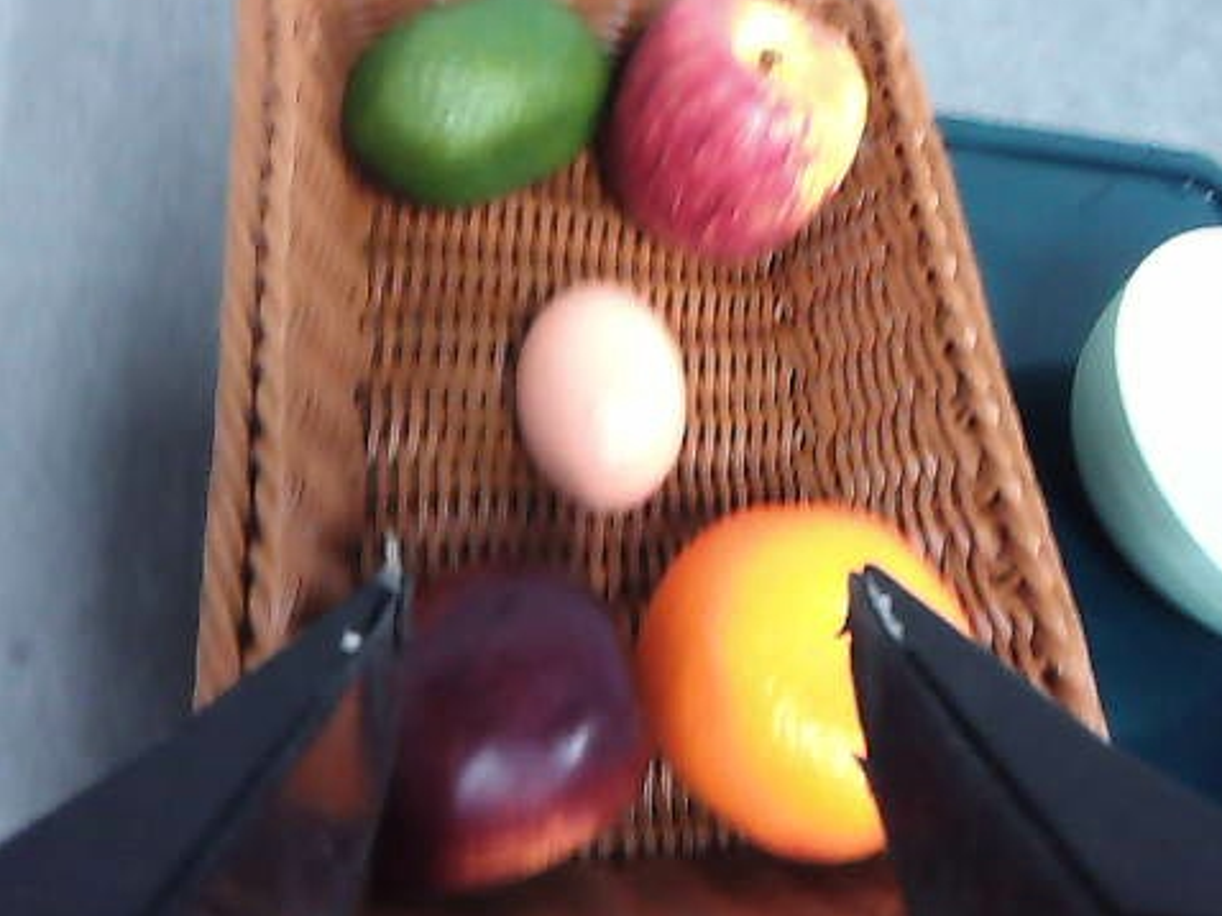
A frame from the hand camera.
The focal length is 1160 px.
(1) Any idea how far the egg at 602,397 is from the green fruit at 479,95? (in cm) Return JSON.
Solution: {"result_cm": 8.4}
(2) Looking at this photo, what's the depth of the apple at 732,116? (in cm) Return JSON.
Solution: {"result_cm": 30.7}
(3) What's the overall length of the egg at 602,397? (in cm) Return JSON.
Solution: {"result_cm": 6.1}
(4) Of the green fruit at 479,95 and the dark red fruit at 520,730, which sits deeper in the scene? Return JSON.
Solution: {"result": "green fruit"}
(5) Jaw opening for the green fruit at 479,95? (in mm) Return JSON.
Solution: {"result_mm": 52}
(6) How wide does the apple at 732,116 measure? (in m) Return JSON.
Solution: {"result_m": 0.071}
